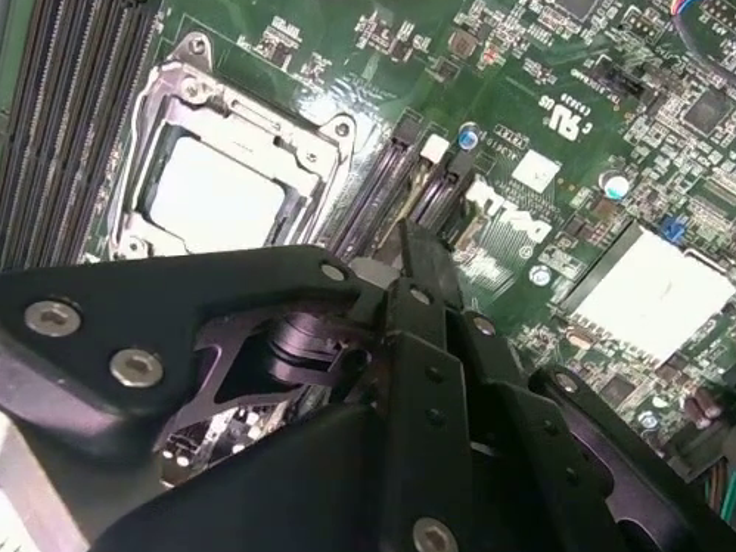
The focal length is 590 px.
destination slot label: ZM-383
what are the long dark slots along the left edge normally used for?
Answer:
holding memory modules
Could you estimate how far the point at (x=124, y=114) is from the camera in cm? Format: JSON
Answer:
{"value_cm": 21.2}
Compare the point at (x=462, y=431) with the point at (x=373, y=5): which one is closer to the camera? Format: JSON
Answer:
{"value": "point at (x=462, y=431)"}
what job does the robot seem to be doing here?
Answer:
working on a computer motherboard
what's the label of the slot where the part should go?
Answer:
the part should go in the slot labelled ZM-383.
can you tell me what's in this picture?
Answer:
a black gripper is reaching over a green circuit board with a metal-framed processor socket, long dark slots and lots of small electronic parts.
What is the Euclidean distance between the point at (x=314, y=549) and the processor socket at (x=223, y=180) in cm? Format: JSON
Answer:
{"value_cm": 17.0}
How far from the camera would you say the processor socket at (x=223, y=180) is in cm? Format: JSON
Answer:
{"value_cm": 21.4}
